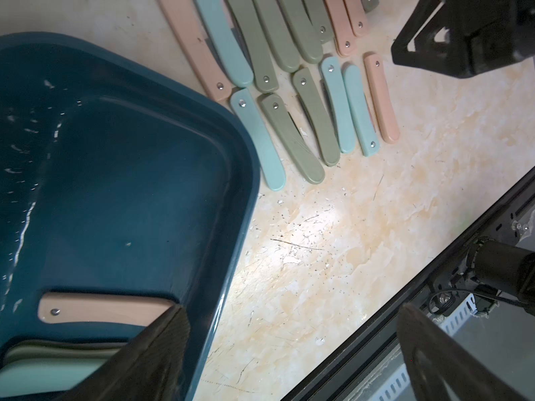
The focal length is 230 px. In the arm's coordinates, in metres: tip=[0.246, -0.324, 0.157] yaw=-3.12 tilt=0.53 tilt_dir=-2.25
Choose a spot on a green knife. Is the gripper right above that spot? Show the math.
Green knife: at (63, 348)
Spot straight below the gripper: (239, 238)
Gap right in the picture ≈ -0.140 m
Gap up in the picture ≈ -0.067 m
Picture right, in the arm's axes = (cos(yaw), sin(yaw)) = (cos(-3.12), sin(-3.12)) = (-1.000, -0.022)
Picture up, in the arm's axes = (-sin(yaw), cos(yaw)) = (0.022, -1.000)
Move = gap right · picture right + gap up · picture up = -0.140 · (-1.000, -0.022) + (-0.067) · (0.022, -1.000) = (0.139, 0.070) m
New position = tip + move = (0.246, -0.324) + (0.139, 0.070) = (0.385, -0.254) m
Distance to move = √(0.139² + 0.070²) = 0.156 m
Lined up (within 0.02 m)? 0.156 ≥ 0.02, so no
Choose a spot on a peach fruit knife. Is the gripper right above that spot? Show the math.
Peach fruit knife: at (105, 309)
Spot straight below the gripper: (239, 238)
Gap right in the picture ≈ -0.112 m
Gap up in the picture ≈ -0.044 m
Picture right, in the arm's axes = (cos(yaw), sin(yaw)) = (cos(-3.12), sin(-3.12)) = (-1.000, -0.022)
Picture up, in the arm's axes = (-sin(yaw), cos(yaw)) = (0.022, -1.000)
Move = gap right · picture right + gap up · picture up = -0.112 · (-1.000, -0.022) + (-0.044) · (0.022, -1.000) = (0.111, 0.046) m
New position = tip + move = (0.246, -0.324) + (0.111, 0.046) = (0.357, -0.278) m
Distance to move = √(0.111² + 0.046²) = 0.120 m
Lined up (within 0.02 m)? 0.120 ≥ 0.02, so no
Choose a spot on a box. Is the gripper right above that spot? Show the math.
Box: at (121, 208)
Spot straight below the gripper: (239, 238)
Gap right in the picture ≈ -0.097 m
Gap up in the picture ≈ 0.034 m
Picture right, in the arm's axes = (cos(yaw), sin(yaw)) = (cos(-3.12), sin(-3.12)) = (-1.000, -0.022)
Picture up, in the arm's axes = (-sin(yaw), cos(yaw)) = (0.022, -1.000)
Move = gap right · picture right + gap up · picture up = -0.097 · (-1.000, -0.022) + 0.034 · (0.022, -1.000) = (0.098, -0.032) m
New position = tip + move = (0.246, -0.324) + (0.098, -0.032) = (0.344, -0.356) m
Distance to move = √(0.098² + (-0.032)²) = 0.103 m
Lined up (within 0.02 m)? 0.103 ≥ 0.02, so no
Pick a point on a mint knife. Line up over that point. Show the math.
Mint knife: at (46, 376)
Spot straight below the gripper: (239, 238)
Gap right in the picture ≈ -0.142 m
Gap up in the picture ≈ -0.074 m
Picture right, in the arm's axes = (cos(yaw), sin(yaw)) = (cos(-3.12), sin(-3.12)) = (-1.000, -0.022)
Picture up, in the arm's axes = (-sin(yaw), cos(yaw)) = (0.022, -1.000)
Move = gap right · picture right + gap up · picture up = -0.142 · (-1.000, -0.022) + (-0.074) · (0.022, -1.000) = (0.140, 0.077) m
New position = tip + move = (0.246, -0.324) + (0.140, 0.077) = (0.386, -0.247) m
Distance to move = √(0.140² + 0.077²) = 0.160 m
Lined up before moving (within 0.02 m)? 0.160 ≥ 0.02, so no
